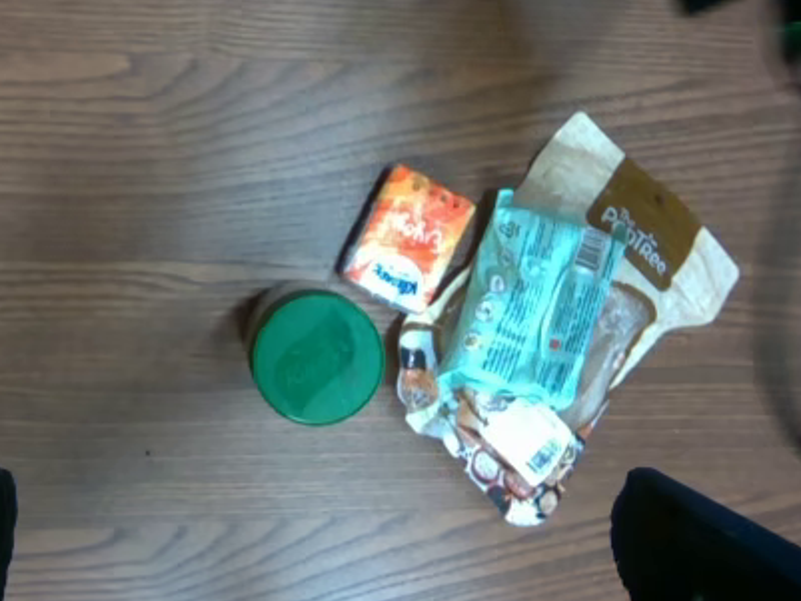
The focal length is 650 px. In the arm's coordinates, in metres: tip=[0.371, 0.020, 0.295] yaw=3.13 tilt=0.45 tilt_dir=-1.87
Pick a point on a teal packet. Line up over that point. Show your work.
Teal packet: pixel (548, 260)
Spot straight below the gripper: (238, 308)
Gap right in the picture ≈ 0.175 m
Gap up in the picture ≈ 0.031 m
Picture right, in the arm's axes = (cos(yaw), sin(yaw)) = (cos(3.13), sin(3.13)) = (-1.000, 0.012)
Picture up, in the arm's axes = (-sin(yaw), cos(yaw)) = (-0.012, -1.000)
Move = gap right * picture right + gap up * picture up = 0.175 * (-1.000, 0.012) + 0.031 * (-0.012, -1.000) = (-0.175, -0.029) m
Target = tip + move = (0.371, 0.020) + (-0.175, -0.029) = (0.196, -0.009) m
Length of the move = sqrt((-0.175)^2 + (-0.029)^2) = 0.177 m
Lined up before moving (within 0.02 m)? 0.177 >= 0.02, so no
